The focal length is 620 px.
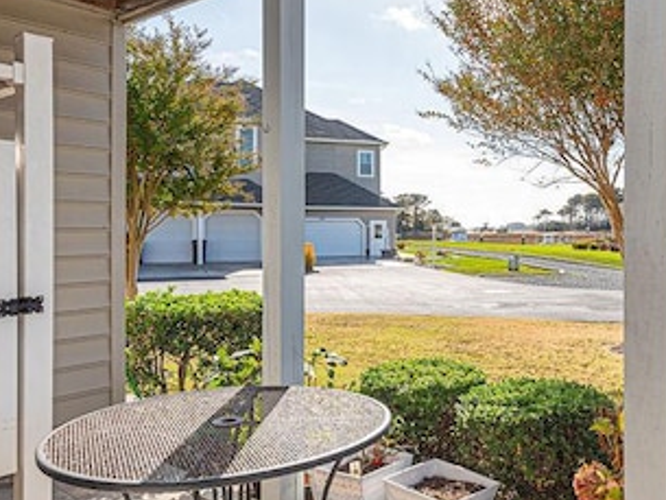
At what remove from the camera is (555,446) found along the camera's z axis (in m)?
2.55

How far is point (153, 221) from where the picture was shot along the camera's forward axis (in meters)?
7.35

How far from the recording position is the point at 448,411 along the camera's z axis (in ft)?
9.99

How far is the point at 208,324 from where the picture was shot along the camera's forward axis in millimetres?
4870

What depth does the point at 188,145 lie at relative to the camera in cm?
661

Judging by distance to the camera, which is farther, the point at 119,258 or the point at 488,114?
the point at 488,114

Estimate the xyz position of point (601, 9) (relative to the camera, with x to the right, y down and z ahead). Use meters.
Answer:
(2.06, -1.84, 4.41)

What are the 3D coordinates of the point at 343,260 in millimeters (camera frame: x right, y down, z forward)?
(486, 345, 20320)

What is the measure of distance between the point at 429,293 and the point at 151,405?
1039cm

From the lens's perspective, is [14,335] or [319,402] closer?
[319,402]

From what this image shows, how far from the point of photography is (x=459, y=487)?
2.61 metres

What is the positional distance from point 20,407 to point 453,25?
15.8 feet

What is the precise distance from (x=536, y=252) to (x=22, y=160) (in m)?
22.9

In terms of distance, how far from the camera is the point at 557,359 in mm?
6212

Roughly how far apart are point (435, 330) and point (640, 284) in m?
6.63

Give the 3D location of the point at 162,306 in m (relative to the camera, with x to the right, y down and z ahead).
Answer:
(-1.26, 0.43, 5.04)

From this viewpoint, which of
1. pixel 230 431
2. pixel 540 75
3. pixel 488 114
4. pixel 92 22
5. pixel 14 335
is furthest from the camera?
pixel 488 114

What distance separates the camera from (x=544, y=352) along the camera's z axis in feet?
21.5

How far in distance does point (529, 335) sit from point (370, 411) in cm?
620

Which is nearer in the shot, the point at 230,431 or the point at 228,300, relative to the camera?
the point at 230,431

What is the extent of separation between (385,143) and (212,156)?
51.2 ft

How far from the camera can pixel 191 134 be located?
658 cm

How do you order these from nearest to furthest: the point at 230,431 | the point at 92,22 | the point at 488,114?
the point at 230,431, the point at 92,22, the point at 488,114
